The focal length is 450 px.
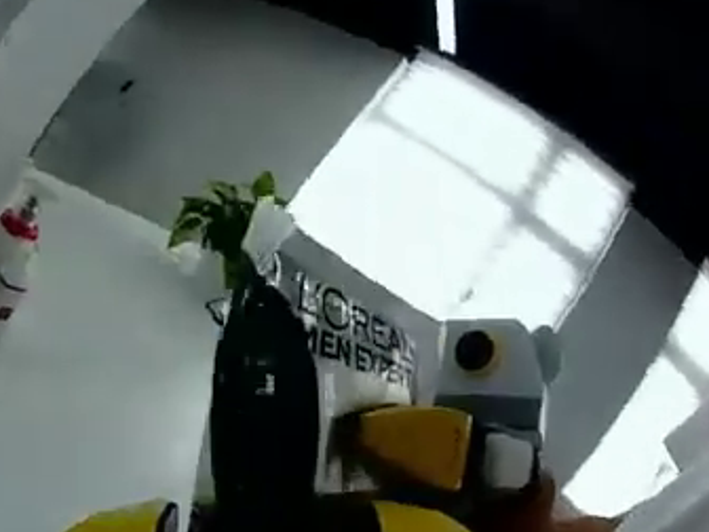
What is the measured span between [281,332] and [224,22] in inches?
141.15

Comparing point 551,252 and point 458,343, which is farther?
point 551,252

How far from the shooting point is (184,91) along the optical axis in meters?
2.892

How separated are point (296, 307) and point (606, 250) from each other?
2839mm

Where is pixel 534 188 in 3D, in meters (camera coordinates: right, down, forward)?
(1.125, -0.477, 2.570)

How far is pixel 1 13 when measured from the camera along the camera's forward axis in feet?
5.751

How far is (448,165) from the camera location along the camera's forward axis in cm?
265.2

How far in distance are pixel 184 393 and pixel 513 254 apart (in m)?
2.291

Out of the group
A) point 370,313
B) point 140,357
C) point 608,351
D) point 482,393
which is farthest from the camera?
point 608,351

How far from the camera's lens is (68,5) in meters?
1.930

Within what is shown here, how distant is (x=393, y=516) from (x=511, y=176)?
275.7 cm

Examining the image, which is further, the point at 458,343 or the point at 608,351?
the point at 608,351

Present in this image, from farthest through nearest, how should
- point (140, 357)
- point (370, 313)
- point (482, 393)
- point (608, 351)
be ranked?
point (608, 351) → point (140, 357) → point (482, 393) → point (370, 313)

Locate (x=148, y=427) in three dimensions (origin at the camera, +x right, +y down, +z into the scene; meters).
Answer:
(-0.220, 0.177, 0.426)

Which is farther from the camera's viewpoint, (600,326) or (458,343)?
(600,326)

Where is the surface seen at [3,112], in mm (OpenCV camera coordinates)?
(-2058, -1007, 1972)

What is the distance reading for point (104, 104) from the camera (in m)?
2.927

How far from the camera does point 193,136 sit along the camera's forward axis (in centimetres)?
281.9

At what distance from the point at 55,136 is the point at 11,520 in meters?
3.709

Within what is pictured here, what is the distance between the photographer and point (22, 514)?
0.658 ft

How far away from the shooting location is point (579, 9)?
75.22 inches

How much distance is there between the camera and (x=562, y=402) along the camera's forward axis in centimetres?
232.1

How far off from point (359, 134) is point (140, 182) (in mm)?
1525
